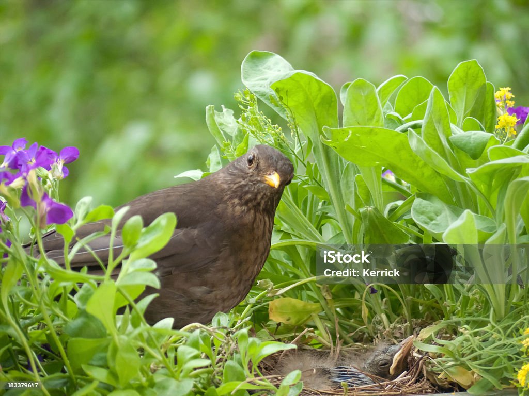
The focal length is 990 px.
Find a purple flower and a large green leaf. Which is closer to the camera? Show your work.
Purple flower: pixel (47, 208), depth ≈ 51.4 cm
Large green leaf: pixel (387, 156), depth ≈ 63.4 cm
Depths: 51.4 < 63.4
Answer: purple flower
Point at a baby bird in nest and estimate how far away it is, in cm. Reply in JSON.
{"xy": [349, 367], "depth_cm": 65.3}
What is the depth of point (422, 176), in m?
0.648
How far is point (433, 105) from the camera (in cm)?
62.6
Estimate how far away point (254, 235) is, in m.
0.682
